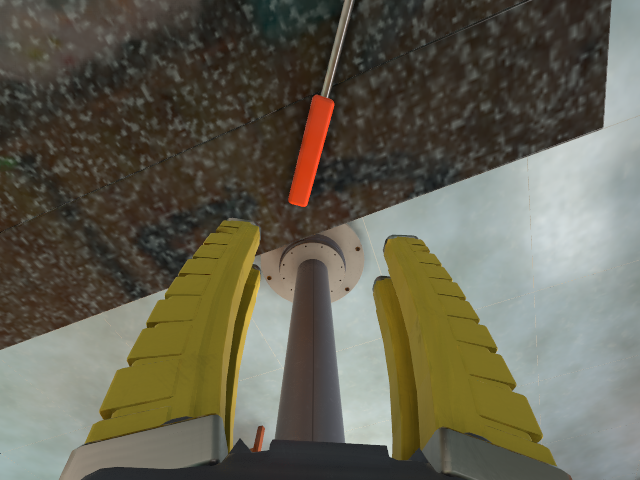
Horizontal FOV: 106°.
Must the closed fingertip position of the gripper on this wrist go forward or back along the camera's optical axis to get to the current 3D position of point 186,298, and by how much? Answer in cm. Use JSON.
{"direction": "back", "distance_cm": 6.7}

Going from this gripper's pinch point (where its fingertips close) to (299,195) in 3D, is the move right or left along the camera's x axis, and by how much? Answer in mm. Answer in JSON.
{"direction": "left", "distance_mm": 25}

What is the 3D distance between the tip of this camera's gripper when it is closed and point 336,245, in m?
1.04

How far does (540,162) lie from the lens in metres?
1.13

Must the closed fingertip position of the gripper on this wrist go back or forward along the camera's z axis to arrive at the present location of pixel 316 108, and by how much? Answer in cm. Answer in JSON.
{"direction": "forward", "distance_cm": 10.7}

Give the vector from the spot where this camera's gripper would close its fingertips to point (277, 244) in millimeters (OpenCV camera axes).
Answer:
(-58, -8, 186)

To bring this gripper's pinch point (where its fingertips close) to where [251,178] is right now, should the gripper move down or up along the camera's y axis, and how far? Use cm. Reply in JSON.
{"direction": "up", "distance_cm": 8.9}

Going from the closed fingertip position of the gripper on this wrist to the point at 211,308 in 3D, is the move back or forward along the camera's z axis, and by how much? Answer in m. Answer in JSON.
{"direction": "back", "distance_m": 0.069}

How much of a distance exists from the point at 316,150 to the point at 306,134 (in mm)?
19

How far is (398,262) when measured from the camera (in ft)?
0.38

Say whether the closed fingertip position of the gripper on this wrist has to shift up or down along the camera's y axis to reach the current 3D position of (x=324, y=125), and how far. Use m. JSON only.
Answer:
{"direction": "up", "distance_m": 0.136}

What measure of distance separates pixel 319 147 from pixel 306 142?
0.01 m

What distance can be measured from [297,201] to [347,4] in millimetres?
192

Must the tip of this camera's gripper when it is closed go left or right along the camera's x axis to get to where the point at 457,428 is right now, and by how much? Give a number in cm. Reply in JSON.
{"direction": "right", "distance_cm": 3.1}

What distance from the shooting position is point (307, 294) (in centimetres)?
88.3

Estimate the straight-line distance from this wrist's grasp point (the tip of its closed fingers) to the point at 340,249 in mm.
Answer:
1060

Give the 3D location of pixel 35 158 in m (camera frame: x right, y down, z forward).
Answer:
(-0.333, -0.096, 0.284)

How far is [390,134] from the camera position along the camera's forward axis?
282 millimetres

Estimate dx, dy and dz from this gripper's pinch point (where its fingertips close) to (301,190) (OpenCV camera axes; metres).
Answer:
(-0.022, -0.072, 0.139)

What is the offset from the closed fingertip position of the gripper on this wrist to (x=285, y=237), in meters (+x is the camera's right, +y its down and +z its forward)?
(-0.047, -0.017, 0.182)
